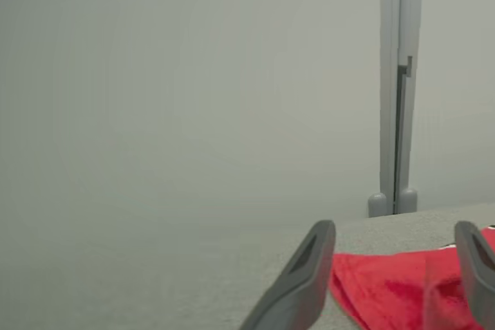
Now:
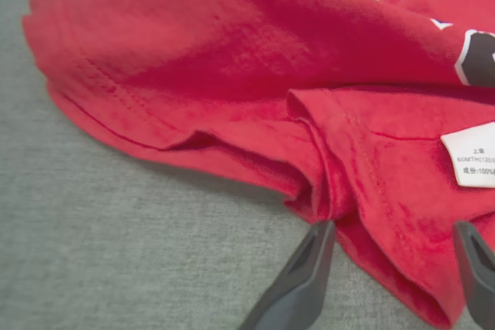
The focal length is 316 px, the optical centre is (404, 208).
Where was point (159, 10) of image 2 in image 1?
out of view
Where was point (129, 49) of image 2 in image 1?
out of view
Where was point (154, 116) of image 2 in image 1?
out of view
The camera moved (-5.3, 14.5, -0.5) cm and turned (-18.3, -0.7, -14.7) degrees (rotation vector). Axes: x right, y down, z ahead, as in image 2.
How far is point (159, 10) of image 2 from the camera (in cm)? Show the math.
In image 1: out of view, so can't triangulate
Depth ~ 12.4 cm
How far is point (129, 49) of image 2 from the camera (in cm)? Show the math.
In image 1: out of view, so can't triangulate
Depth ~ 12.0 cm
